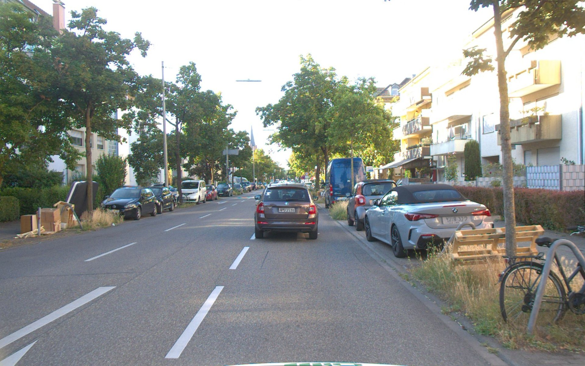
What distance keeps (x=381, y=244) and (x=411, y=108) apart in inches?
1730

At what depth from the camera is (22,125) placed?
18.4m

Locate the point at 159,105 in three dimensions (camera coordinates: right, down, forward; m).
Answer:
(-9.16, -4.72, 32.72)

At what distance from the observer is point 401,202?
414 inches

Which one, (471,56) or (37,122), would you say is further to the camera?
(37,122)

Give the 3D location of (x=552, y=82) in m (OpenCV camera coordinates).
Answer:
(13.50, -4.90, 25.99)

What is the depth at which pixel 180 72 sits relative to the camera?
3454 cm

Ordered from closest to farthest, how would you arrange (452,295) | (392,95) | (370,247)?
1. (452,295)
2. (370,247)
3. (392,95)

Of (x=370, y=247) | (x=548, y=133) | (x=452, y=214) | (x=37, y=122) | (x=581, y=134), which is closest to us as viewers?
(x=452, y=214)

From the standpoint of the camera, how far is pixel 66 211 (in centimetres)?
1824

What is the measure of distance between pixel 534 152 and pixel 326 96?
14.3 m

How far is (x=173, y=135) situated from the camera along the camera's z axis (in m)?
38.2

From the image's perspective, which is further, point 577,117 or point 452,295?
point 577,117

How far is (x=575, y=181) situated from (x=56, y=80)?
17952 millimetres

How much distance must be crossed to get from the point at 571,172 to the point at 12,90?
1832cm

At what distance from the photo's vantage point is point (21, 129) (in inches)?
701

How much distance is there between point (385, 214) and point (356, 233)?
3747 millimetres

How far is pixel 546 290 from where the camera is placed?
486 cm

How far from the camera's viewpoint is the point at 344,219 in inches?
803

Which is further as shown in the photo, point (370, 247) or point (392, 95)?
point (392, 95)

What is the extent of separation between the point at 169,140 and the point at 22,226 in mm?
19121

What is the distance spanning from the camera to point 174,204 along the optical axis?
30068 millimetres

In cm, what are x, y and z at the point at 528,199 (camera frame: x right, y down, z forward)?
(678, 55, 1442)
